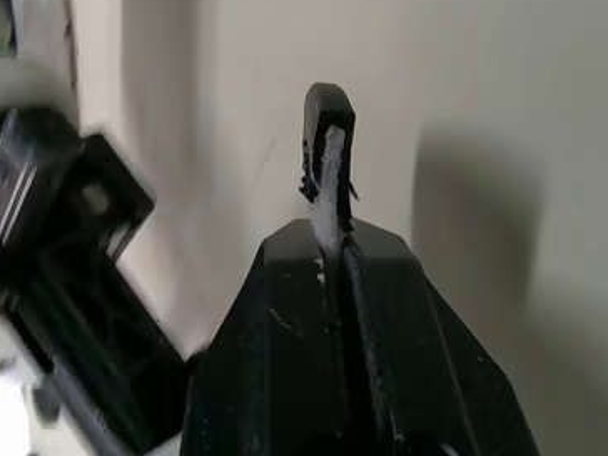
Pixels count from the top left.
### How far is point x=261, y=122 beyond point x=493, y=29 as seen from the camera? (Unit: meters) Just the number.
0.07

### How far is point x=231, y=15 beyond point x=410, y=288 as seen from the camera? (Unit: meters) Just the number.
0.10

### How far is point x=92, y=137 beyond point x=430, y=2 as seen from the camera? (Unit: meters) Just the number.
0.05

### What's the range from the camera to point x=254, y=64? (Unit: meters) Just the number.
0.16

### Distance between point x=92, y=137 and point x=493, y=29 please
(Unit: meters) Just the number.
0.10

### Any idea how far point x=261, y=122 is from point x=430, y=2? (Unit: meters) Just the number.
0.07

### How far would I have to move to get from point x=231, y=15 to point x=254, y=64 in a straight line? (Unit: meters) Just the number.
0.02

